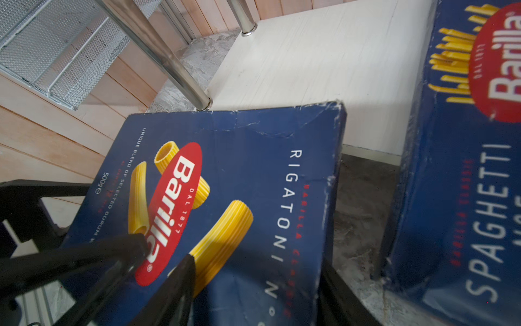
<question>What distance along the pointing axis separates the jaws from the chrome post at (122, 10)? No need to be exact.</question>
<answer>16 centimetres</answer>
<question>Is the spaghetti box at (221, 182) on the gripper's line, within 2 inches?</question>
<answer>Yes</answer>
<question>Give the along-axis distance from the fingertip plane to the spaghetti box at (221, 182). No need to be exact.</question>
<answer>3 centimetres</answer>
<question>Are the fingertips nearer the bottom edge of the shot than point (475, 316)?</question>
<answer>No</answer>
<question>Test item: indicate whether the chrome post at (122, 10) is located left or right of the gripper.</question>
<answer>Left</answer>
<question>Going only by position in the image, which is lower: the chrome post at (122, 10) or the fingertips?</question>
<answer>The fingertips</answer>
